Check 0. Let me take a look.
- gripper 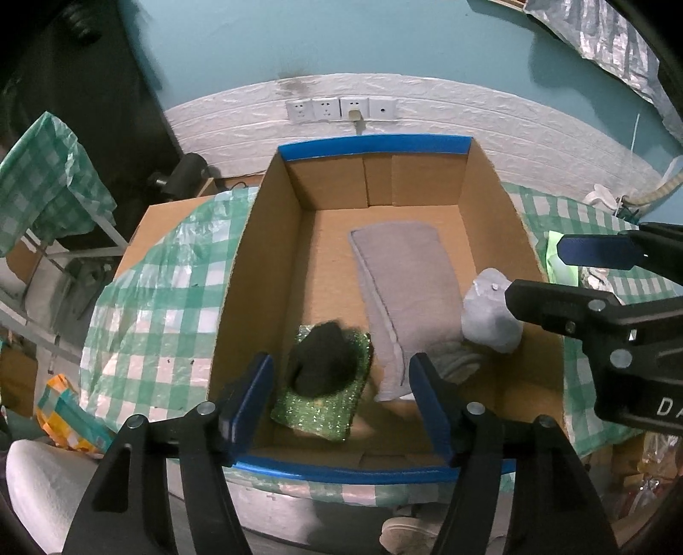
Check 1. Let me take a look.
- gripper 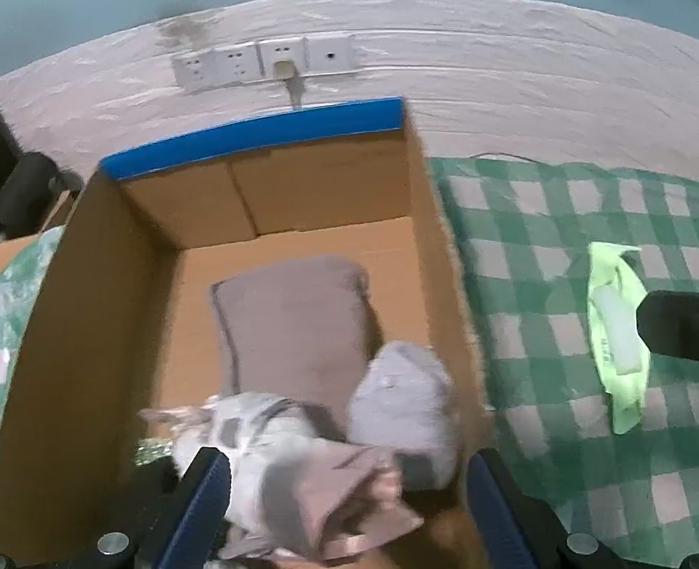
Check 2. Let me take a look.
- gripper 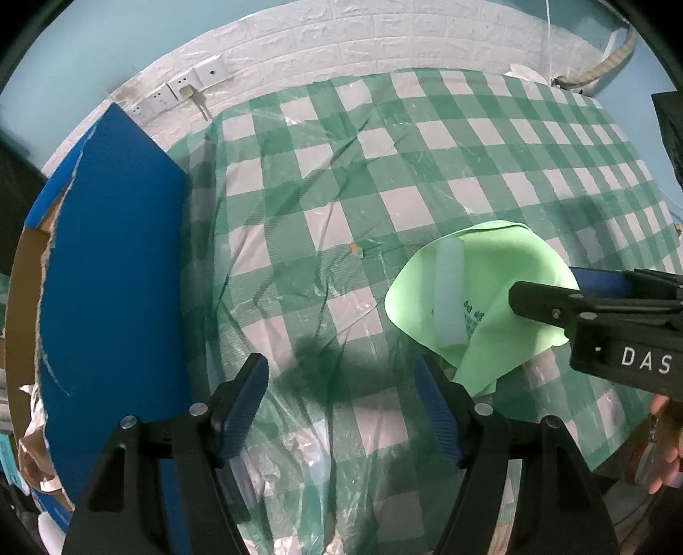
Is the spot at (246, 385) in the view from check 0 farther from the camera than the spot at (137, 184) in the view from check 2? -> No
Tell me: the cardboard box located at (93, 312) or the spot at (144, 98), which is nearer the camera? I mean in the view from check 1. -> The cardboard box located at (93, 312)
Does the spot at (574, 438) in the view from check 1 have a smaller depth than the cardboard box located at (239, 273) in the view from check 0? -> No
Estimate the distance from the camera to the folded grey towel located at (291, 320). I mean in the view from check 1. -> ~266 millimeters
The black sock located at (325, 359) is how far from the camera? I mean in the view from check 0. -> ~206 millimeters
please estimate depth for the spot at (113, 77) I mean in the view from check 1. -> ~756 millimeters
